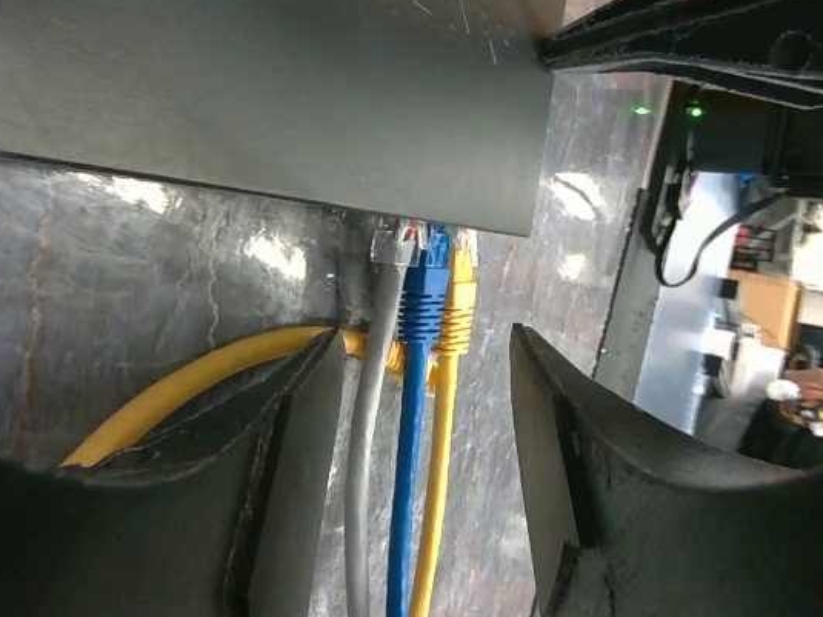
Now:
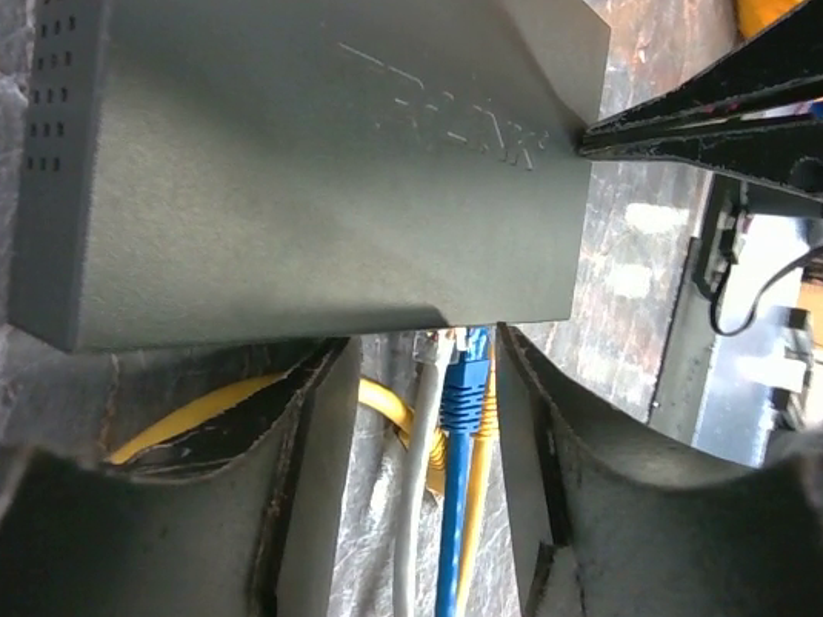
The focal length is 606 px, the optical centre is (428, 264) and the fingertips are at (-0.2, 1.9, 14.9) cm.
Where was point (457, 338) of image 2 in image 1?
[417, 239]
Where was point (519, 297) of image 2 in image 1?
[480, 204]
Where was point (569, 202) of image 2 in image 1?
[533, 108]
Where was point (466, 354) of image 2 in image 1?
[427, 258]
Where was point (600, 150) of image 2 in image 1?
[566, 56]
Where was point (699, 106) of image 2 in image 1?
out of view
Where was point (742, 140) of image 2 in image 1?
[719, 25]
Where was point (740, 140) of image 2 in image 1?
[717, 25]
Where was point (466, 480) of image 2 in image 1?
[429, 397]
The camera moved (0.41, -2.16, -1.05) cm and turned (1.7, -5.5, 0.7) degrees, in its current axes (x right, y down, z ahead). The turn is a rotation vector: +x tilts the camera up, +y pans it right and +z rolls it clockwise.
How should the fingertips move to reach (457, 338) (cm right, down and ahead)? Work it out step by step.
Same point in image 1: (417, 239)
Lens distortion: small
With the camera's turn undone = (417, 239) rotated by (-1.7, 5.5, -0.7) degrees = (475, 257)
Disparity in y = 257 − 338 = -81 px
Pixels from centre = 257 − 264 = -7 px
Depth = (focal length × move down − pixels from centre × move ahead) ÷ disparity = (606 × (-2.16) − (-7) × (-1.05)) ÷ (-81) = (-1308.96 − 7.35) ÷ (-81) = -1316.31 ÷ (-81) = 16.3 cm
Right of the camera = (x − centre x) × depth ÷ focal length = (457 − 428) × 16.3 ÷ 606 = 0.8 cm
Down from the camera = (y − centre y) × depth ÷ focal length = (338 − 264) × 16.3 ÷ 606 = 2.0 cm
From the fingertips = (right, down, depth) − fingertips = (0.8, 2.0, 16.3) − (-0.2, 1.9, 14.9) = (1.0, 0.1, 1.4) cm
If I closed now, would that point be between the fingertips? maybe
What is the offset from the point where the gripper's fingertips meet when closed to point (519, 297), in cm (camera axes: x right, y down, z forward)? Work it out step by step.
Same point in image 1: (480, 204)
Lens distortion: small
With the camera's turn undone = (480, 204) rotated by (-1.7, 5.5, -0.7) degrees = (538, 220)
Disparity in y = 220 − 297 = -77 px
Pixels from centre = 220 − 264 = -44 px
Depth = (focal length × move down − pixels from centre × move ahead) ÷ disparity = (606 × (-2.16) − (-44) × (-1.05)) ÷ (-77) = (-1308.96 − 46.2) ÷ (-77) = -1355.16 ÷ (-77) = 17.6 cm
Right of the camera = (x − centre x) × depth ÷ focal length = (519 − 428) × 17.6 ÷ 606 = 2.6 cm
Down from the camera = (y − centre y) × depth ÷ focal length = (297 − 264) × 17.6 ÷ 606 = 1.0 cm
From the fingertips = (right, down, depth) − fingertips = (2.6, 1.0, 17.6) − (-0.2, 1.9, 14.9) = (2.8, -0.9, 2.7) cm
If I closed now, would that point be between the fingertips? no
